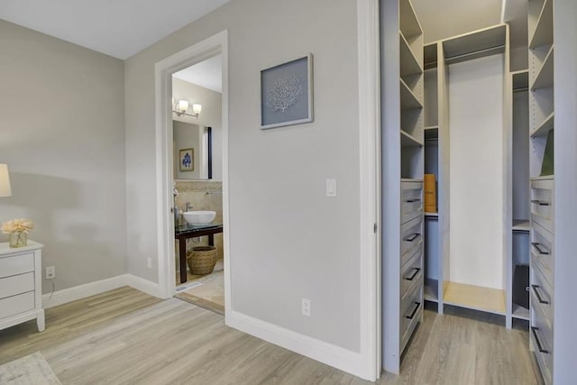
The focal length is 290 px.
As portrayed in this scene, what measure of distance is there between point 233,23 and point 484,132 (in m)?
2.37

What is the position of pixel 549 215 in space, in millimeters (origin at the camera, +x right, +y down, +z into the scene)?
(1235, 111, 1368)

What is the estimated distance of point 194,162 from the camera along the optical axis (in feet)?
13.1

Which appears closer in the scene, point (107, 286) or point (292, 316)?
point (292, 316)

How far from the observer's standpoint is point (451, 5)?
2199mm

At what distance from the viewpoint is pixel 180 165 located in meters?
3.87

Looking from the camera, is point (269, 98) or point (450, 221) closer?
point (269, 98)

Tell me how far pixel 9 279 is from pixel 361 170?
2.53 m

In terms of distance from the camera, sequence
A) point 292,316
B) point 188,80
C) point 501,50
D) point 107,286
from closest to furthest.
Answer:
point 292,316, point 501,50, point 107,286, point 188,80

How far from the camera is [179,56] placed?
102 inches

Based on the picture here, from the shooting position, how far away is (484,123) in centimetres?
266

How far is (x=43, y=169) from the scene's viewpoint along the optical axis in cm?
261

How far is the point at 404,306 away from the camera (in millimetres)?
1838

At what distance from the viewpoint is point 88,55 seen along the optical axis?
291 cm

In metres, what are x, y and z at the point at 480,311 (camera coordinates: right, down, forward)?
(1.65, 1.02, 2.47)

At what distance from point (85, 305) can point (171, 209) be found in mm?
1165

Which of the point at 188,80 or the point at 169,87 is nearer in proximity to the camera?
the point at 169,87

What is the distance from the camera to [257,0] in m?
2.04

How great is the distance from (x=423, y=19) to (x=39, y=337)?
388cm

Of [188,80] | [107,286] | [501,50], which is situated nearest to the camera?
[501,50]

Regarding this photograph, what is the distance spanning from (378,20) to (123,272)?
133 inches

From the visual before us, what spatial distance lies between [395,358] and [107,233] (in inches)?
116

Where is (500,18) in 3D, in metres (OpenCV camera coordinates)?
(1.71, -1.40, 2.33)
